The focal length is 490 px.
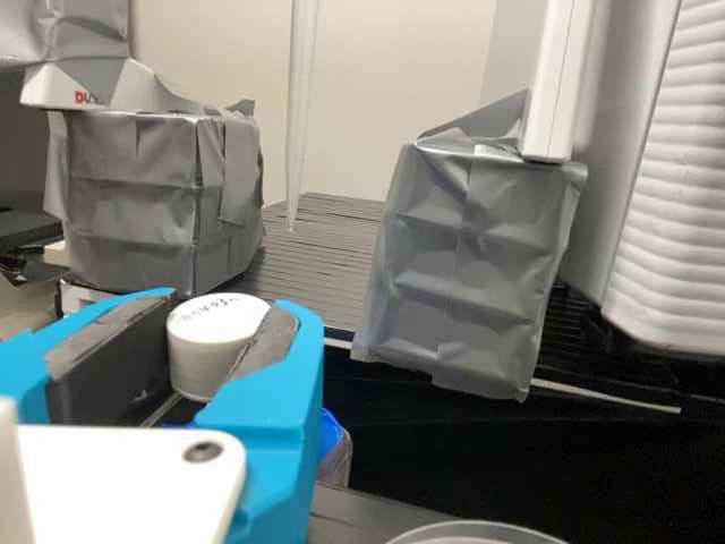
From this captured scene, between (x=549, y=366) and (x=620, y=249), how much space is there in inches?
3.15

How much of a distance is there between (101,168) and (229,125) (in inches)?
3.22

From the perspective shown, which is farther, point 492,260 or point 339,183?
point 339,183

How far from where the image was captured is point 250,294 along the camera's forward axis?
1.126 ft

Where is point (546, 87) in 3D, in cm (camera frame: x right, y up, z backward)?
(7.8, 7.9, -21.1)

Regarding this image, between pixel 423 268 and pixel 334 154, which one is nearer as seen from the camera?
pixel 423 268

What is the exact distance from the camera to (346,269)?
41.7cm

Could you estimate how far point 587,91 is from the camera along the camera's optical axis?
0.918ft

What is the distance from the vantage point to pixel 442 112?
0.749 m

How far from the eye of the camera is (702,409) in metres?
0.274

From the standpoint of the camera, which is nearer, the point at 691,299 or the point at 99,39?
the point at 691,299

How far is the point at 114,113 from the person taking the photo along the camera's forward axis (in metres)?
0.295

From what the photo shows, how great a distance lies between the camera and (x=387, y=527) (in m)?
0.161

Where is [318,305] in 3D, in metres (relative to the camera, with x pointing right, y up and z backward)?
(-0.030, -0.022, -0.335)

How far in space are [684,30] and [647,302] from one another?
0.112m

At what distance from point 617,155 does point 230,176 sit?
23.0 centimetres

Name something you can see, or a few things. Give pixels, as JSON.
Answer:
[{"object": "white cap", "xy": [213, 325]}]

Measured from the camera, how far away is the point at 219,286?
34.9 centimetres
